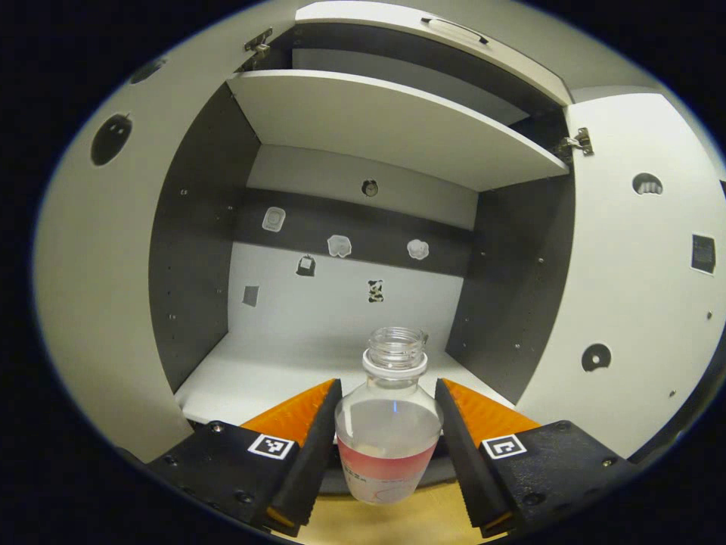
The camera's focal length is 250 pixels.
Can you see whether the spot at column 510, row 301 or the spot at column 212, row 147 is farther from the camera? The spot at column 510, row 301.
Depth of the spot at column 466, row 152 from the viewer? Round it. ~31 centimeters.
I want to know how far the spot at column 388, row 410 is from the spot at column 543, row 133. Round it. ~49 centimeters.
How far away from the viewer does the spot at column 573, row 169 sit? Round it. ~22 centimeters.
